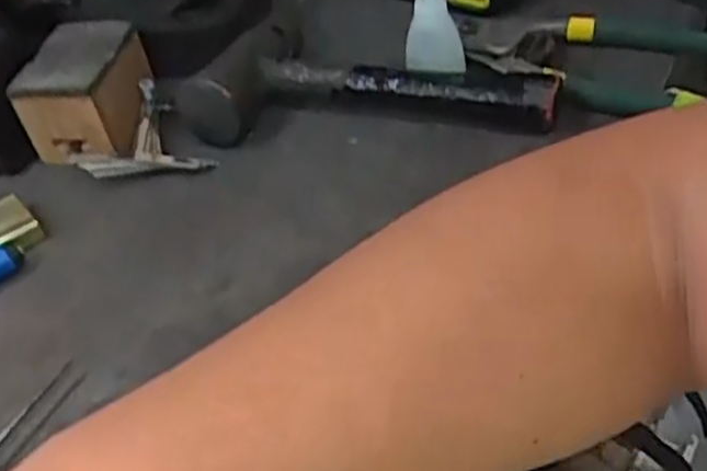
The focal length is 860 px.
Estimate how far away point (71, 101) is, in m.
0.476
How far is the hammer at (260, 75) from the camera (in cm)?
51.0
